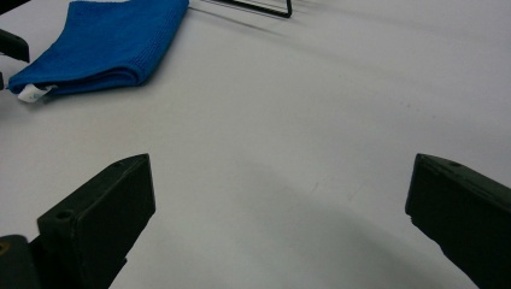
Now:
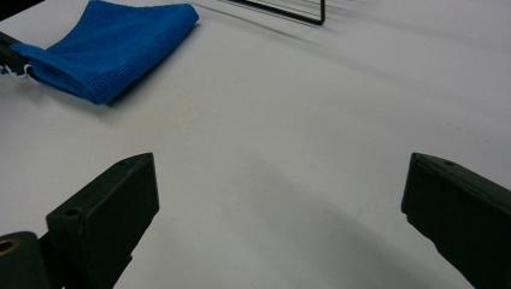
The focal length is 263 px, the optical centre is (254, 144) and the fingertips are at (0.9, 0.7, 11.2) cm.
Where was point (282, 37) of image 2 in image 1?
[253, 31]
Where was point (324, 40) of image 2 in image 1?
[294, 32]
